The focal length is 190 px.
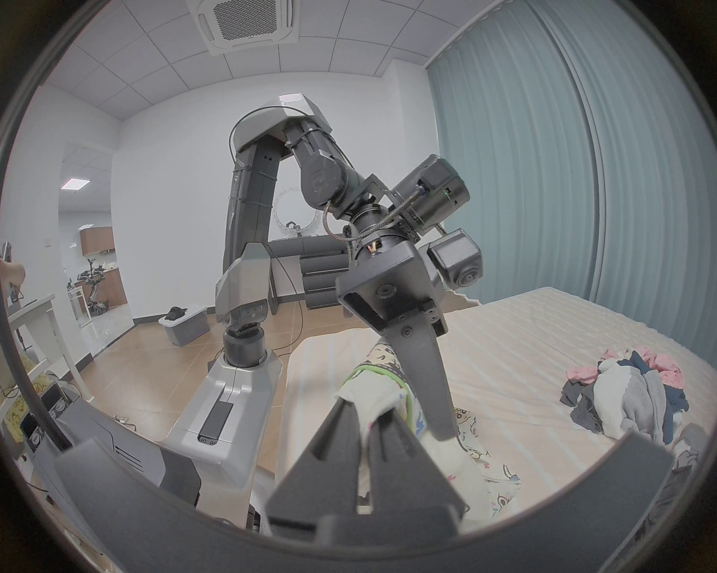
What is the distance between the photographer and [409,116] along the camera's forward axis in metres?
1.678

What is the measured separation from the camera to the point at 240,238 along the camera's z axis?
9.94 inches

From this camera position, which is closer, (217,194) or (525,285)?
(525,285)

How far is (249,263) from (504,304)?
101.6cm

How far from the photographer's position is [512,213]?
126.0 centimetres

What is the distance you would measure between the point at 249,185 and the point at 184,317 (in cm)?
184.8

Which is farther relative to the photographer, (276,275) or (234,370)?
(276,275)

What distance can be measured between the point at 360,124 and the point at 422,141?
784 mm

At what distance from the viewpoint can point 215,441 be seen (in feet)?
0.615

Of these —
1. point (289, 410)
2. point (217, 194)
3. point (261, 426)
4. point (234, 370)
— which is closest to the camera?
point (261, 426)

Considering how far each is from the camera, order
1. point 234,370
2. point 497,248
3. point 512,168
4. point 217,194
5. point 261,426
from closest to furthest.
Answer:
point 261,426 < point 234,370 < point 512,168 < point 497,248 < point 217,194

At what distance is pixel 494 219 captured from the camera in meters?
1.441

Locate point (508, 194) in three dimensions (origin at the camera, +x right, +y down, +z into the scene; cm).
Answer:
(122.8, -75.6, 124.2)

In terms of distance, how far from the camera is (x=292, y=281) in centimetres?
215.9

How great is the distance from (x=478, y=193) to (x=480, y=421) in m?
1.904

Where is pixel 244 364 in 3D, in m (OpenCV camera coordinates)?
(-0.216, 0.147, 0.321)

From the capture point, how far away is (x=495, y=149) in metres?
1.211

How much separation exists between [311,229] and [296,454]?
209.9 cm

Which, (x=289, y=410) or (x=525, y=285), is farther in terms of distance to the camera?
(x=525, y=285)

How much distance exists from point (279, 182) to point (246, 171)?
2043 millimetres

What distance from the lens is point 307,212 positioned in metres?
2.036

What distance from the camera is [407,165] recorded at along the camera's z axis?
184.0 centimetres

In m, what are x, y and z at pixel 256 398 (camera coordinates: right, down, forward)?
(-0.181, 0.198, 0.291)
